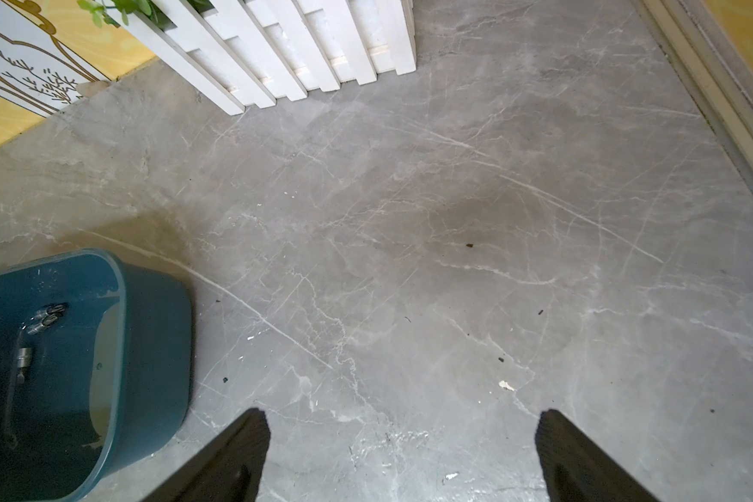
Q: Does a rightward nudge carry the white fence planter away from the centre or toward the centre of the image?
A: Toward the centre
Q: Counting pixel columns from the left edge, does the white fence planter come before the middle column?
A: Yes
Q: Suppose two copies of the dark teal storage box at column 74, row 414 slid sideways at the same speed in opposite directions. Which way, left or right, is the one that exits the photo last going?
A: Right
